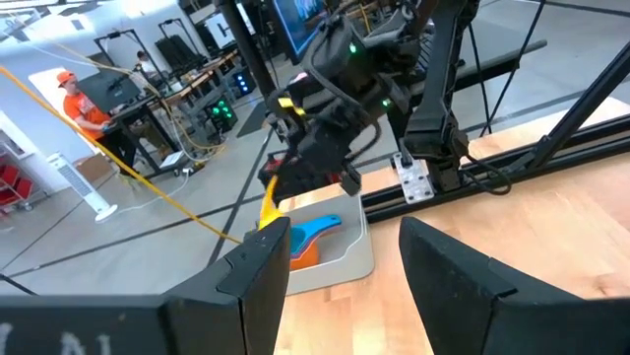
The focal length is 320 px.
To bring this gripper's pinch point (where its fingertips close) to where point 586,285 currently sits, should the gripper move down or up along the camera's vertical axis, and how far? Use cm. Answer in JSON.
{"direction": "down", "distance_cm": 10.3}

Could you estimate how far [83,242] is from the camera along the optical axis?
3450 millimetres

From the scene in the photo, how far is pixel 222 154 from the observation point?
404.2 cm

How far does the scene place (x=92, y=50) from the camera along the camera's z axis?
15.038 feet

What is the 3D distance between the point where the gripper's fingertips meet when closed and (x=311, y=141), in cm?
28.7

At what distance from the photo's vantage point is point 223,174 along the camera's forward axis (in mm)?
3482

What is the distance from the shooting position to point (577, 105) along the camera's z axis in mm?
483

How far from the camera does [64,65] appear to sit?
4.45 m

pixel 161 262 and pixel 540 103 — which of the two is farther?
pixel 161 262

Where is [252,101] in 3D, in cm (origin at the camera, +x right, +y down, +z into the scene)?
(-114.4, -139.5, 560.5)

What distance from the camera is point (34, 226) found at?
4.67m

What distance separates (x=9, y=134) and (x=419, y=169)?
259.67 inches

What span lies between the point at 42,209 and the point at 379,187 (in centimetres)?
650.9

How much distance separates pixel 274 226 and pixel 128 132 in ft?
14.52

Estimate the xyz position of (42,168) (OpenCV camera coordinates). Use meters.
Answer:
(-4.641, -0.210, 5.326)

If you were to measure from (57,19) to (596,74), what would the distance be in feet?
20.29

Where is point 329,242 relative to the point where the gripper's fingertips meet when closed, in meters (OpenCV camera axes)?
(0.012, 0.098, 0.499)

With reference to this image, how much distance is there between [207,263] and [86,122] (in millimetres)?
2868

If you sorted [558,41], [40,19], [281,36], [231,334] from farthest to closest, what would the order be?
1. [40,19]
2. [558,41]
3. [281,36]
4. [231,334]

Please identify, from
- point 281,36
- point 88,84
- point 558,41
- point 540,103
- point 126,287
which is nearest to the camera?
point 281,36

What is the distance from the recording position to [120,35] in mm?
4579

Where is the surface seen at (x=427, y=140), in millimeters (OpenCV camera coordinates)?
(177, -64, 513)

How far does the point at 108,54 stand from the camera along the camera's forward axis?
14.456 feet

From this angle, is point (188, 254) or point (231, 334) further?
point (188, 254)

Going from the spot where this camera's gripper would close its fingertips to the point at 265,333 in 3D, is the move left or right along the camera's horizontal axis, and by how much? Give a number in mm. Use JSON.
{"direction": "left", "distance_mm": 22}

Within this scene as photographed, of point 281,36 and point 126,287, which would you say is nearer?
point 281,36

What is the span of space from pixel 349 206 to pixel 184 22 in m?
5.86
